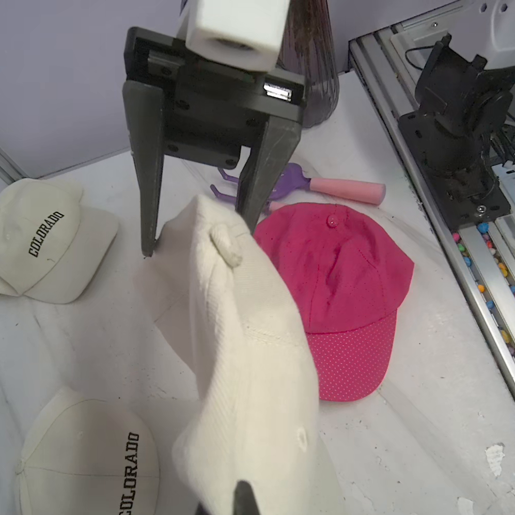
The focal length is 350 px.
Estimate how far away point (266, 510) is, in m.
0.090
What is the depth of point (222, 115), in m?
0.194
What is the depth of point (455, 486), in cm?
33.7
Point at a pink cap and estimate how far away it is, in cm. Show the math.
Position in the image: (346, 272)
Endpoints: (314, 204), (385, 374)
Apparent span = sqrt((385 - 314)^2 + (374 - 204)^2) = 184 px
Actual span ≈ 21.1 cm
Depth = focal length * actual span / apparent span = 350 * 21.1 / 184 = 40.1 cm
